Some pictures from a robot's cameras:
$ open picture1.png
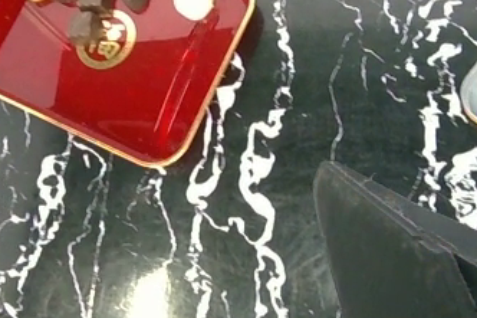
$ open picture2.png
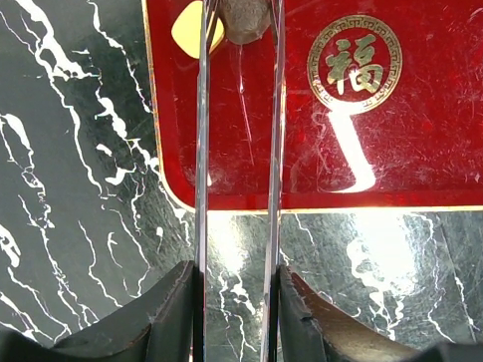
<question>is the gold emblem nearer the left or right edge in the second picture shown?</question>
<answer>right</answer>
